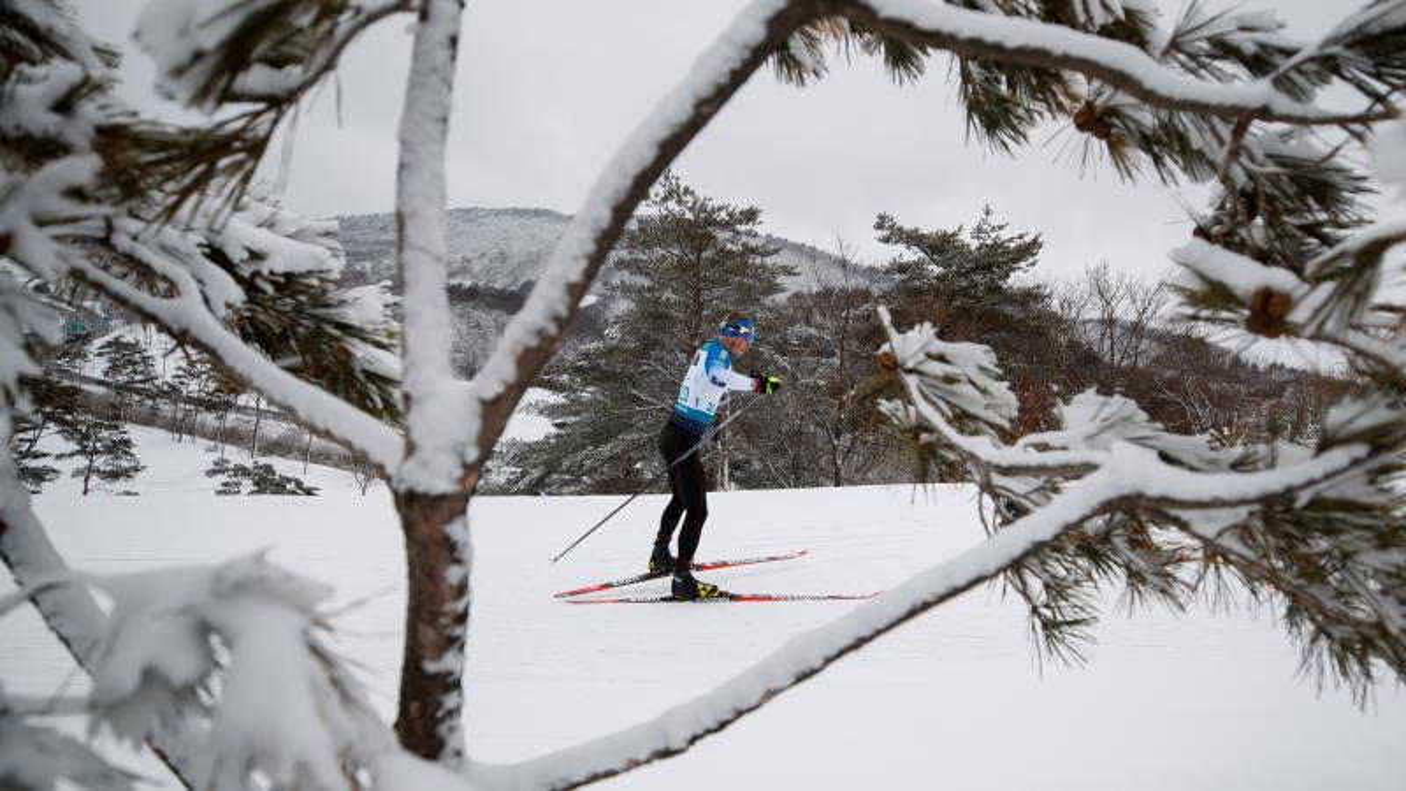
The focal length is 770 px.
Input: Not the length, the width: how wide is the tree trunk at pixel x=434, y=621? No need to be exact.
Output: about 0.1 meters
Input: In the real world, how long is the man skiing at pixel x=688, y=450? No need to be exact.
Output: about 1.7 meters
Input: What's the overall length of the red ski at pixel x=735, y=598? No need to be exact.
Output: about 1.8 meters
Input: Please identify which of the red ski at pixel x=735, y=598 and the tree trunk at pixel x=434, y=621 is nearest the camera.
Output: the tree trunk
Input: What's the spatial distance between the tree trunk at pixel x=434, y=621 and the man skiing at pixel x=688, y=450? No need to be exact.
Output: about 3.1 meters
